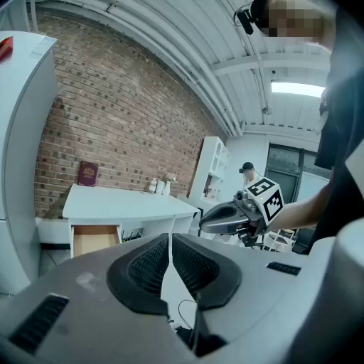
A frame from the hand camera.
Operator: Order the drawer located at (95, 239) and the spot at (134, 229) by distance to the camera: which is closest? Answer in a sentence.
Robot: In the depth comparison of the drawer located at (95, 239) and the spot at (134, 229), the closer one is the drawer located at (95, 239).
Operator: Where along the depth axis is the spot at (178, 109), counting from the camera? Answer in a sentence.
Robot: The depth of the spot at (178, 109) is 141.5 cm.
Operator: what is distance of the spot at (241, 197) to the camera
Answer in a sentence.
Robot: In camera coordinates, the spot at (241, 197) has a depth of 25.1 cm.
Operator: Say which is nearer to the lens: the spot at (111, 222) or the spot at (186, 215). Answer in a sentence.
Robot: The spot at (111, 222) and the spot at (186, 215) differ in depth, and the closer of them is the spot at (111, 222).
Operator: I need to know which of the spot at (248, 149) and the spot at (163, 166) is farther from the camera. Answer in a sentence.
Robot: Checking the spot at (248, 149) against the spot at (163, 166), the farther from the camera turns out to be the spot at (248, 149).
